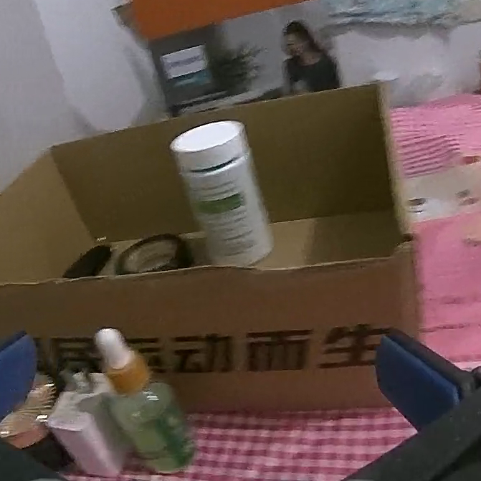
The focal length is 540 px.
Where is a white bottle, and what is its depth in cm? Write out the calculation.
Position in the image: (214, 159)
Endpoints: (191, 206), (257, 184)
Span in pixels = √((257 − 191)² + (206 − 184)²) = 70 px
Actual span ≈ 5.2 cm
Distance from the camera = focal length × actual span / span in pixels = 540 × 5.2 / 70 = 40.1 cm
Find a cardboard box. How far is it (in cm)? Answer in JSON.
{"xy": [282, 334], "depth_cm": 24.4}
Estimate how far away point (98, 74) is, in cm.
167.5
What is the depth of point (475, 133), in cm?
49.0
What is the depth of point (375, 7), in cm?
164.1
